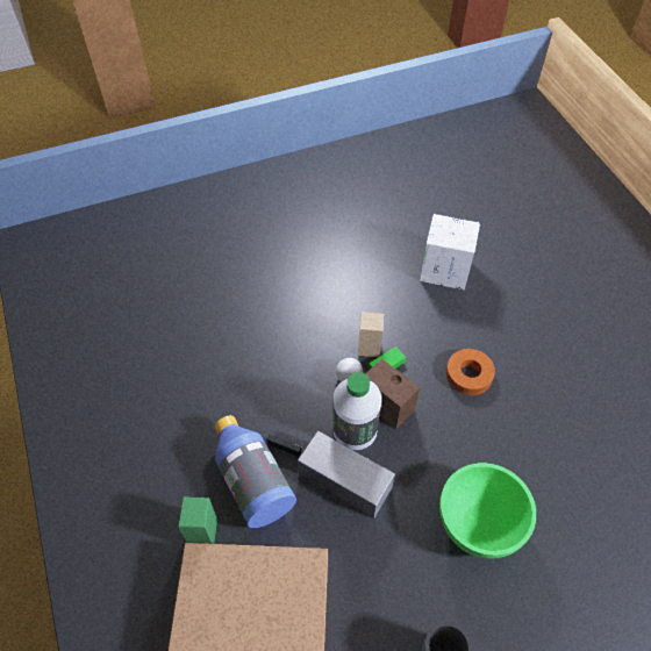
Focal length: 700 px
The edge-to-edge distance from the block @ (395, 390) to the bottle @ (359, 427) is 10 mm.
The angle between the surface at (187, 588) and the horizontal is 0°.
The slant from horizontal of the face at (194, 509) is 0°.
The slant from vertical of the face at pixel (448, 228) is 90°.
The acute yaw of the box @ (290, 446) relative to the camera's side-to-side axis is 23°.
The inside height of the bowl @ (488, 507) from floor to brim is 57 mm.
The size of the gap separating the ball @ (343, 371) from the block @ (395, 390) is 18 mm.
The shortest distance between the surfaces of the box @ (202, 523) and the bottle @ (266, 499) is 30 mm.
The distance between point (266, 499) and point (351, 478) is 116 mm.
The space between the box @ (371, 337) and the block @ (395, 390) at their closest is 43 mm.
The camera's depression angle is 55°.
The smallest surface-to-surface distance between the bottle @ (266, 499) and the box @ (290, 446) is 11 mm.
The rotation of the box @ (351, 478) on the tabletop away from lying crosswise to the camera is 31°.
